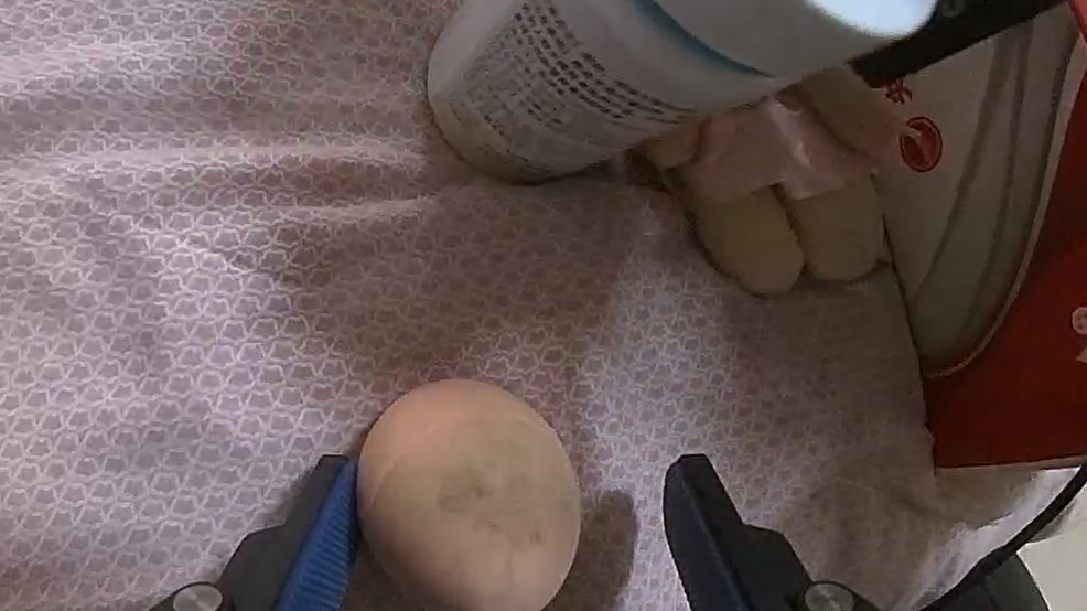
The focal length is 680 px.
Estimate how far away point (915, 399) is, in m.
0.172
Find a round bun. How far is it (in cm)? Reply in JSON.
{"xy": [470, 506], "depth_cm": 9.9}
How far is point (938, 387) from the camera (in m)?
0.173
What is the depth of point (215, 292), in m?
0.118
